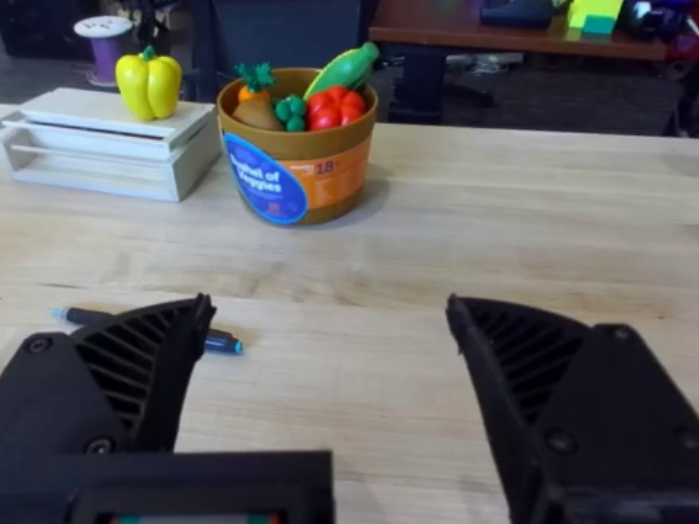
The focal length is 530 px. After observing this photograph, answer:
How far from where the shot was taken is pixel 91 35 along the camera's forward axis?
10.958 ft

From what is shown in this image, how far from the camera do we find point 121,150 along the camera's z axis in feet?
1.594

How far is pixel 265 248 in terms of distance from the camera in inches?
17.31

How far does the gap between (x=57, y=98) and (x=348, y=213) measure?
12.90 inches

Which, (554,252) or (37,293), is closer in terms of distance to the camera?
(37,293)

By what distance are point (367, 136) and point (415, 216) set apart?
0.084 metres

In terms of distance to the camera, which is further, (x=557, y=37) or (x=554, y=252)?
(x=557, y=37)

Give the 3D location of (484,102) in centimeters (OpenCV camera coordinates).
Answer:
(76.5, -91.0, 306.2)

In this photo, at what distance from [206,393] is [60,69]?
4088 mm

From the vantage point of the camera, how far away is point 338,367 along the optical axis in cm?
35.1

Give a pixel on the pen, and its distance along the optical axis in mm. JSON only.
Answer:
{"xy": [222, 342], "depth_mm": 351}

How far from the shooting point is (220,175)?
0.532 meters

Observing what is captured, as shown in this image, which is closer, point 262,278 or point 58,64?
point 262,278

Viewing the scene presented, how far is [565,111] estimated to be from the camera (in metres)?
3.044

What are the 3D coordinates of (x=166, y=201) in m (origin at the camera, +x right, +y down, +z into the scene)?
(-0.170, -0.056, 0.489)

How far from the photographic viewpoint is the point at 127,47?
138.09 inches

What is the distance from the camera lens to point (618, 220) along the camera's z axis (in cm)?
49.2

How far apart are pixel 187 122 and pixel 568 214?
0.368 meters
